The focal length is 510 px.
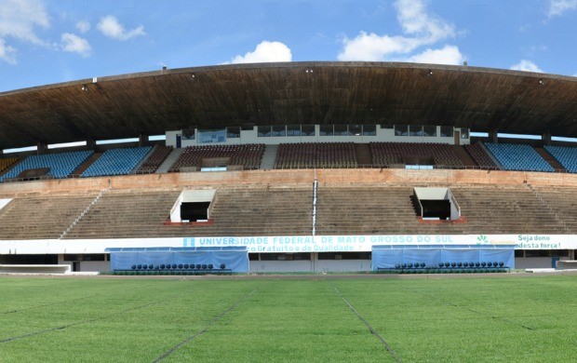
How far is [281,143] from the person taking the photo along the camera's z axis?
163 feet

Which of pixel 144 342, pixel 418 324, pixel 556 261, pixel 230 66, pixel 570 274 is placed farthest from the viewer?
pixel 230 66

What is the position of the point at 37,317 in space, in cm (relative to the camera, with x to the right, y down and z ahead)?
(-571, 310, 1162)

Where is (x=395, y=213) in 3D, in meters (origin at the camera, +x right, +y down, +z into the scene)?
(7.72, 2.30, 36.62)

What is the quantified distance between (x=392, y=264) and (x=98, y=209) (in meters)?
23.7

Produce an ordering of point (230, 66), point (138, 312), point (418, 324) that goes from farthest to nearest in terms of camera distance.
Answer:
point (230, 66) → point (138, 312) → point (418, 324)

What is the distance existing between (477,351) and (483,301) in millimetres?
7043

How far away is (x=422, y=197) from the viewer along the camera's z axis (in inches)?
1555

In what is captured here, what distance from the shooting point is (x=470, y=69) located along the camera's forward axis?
132 feet

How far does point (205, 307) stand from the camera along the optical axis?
13.6 meters

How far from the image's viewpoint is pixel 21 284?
22859 millimetres

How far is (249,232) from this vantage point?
3481 cm

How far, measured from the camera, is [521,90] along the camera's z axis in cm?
4300

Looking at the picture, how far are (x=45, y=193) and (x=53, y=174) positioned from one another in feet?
22.8

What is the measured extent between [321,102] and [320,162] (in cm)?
535

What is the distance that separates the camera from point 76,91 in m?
43.7

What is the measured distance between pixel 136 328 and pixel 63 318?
8.01 ft

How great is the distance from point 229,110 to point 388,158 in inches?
597

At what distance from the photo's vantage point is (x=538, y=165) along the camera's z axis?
158ft

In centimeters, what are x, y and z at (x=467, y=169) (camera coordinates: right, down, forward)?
(1447, -94, 4122)

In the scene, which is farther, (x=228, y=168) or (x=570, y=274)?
(x=228, y=168)

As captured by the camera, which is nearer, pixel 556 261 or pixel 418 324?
pixel 418 324
